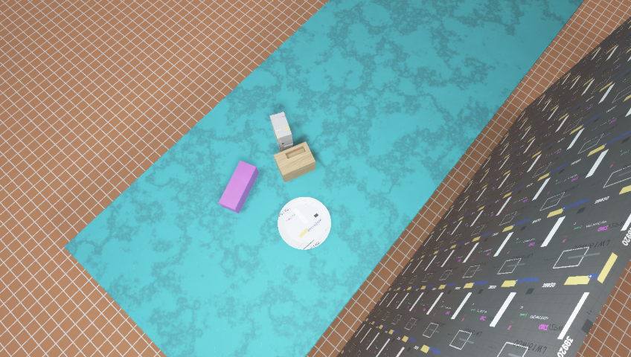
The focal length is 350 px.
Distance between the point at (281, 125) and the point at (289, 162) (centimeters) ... 10.1
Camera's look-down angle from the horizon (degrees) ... 72
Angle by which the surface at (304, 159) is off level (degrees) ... 0
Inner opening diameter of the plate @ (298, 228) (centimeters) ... 13.9
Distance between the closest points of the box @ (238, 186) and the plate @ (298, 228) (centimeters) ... 10.4
